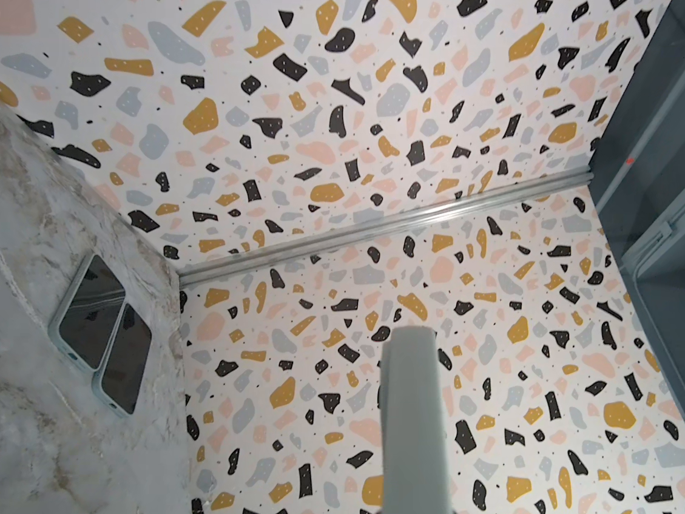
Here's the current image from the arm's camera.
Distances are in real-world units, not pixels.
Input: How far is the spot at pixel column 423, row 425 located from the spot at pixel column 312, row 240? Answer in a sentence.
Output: As the crow flies, the spot at pixel column 423, row 425 to the spot at pixel column 312, row 240 is 33.6 in.
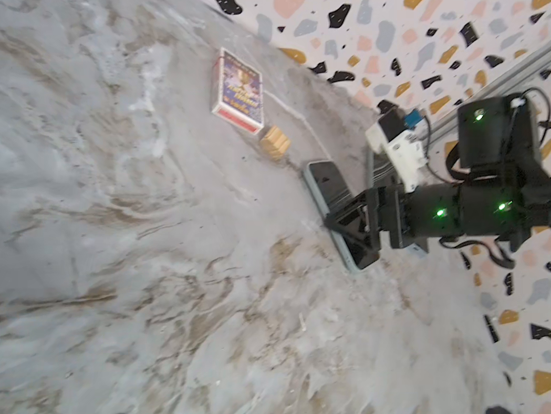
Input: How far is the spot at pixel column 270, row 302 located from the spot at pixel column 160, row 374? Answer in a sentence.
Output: As the crow flies, the spot at pixel column 270, row 302 to the spot at pixel column 160, row 374 is 4.8 in.
